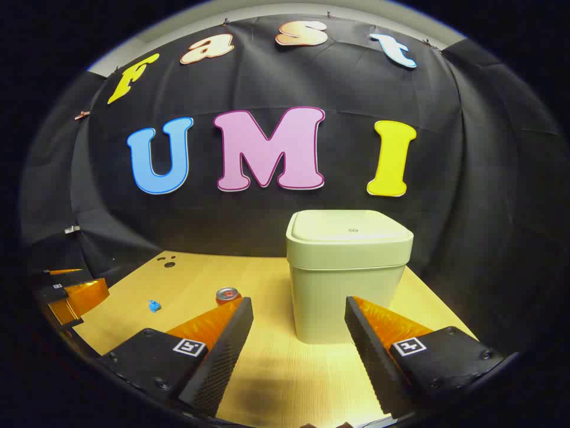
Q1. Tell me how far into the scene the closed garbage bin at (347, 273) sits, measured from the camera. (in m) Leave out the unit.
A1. 0.247

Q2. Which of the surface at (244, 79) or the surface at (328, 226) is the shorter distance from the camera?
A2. surface at (328, 226)

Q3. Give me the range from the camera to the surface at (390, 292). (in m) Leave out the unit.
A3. 0.249

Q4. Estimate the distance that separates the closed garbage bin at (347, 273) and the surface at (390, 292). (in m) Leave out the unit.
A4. 0.093

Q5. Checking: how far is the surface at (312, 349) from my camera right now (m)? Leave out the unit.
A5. 0.297

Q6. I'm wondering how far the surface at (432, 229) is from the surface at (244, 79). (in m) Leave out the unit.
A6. 0.952

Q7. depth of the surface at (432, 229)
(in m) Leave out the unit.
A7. 0.623

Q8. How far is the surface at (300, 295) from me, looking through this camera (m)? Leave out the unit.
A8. 0.280

